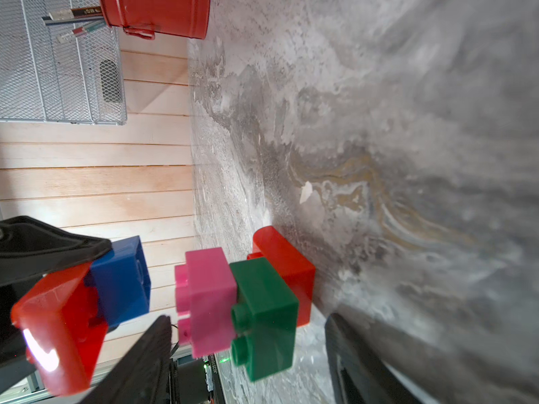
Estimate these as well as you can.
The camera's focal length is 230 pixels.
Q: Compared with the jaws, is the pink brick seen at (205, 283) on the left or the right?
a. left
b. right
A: a
